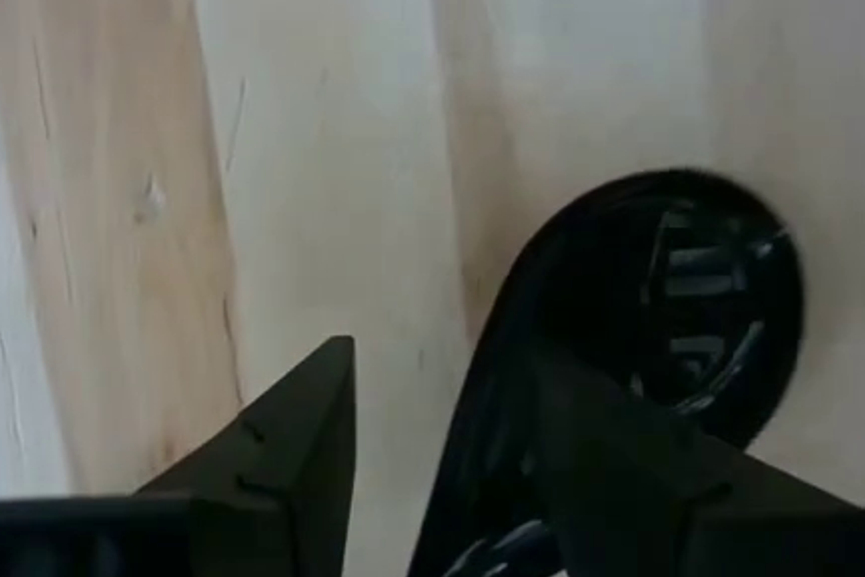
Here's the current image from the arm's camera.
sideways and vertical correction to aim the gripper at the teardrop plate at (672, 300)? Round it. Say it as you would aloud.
right by four centimetres; up by one centimetre

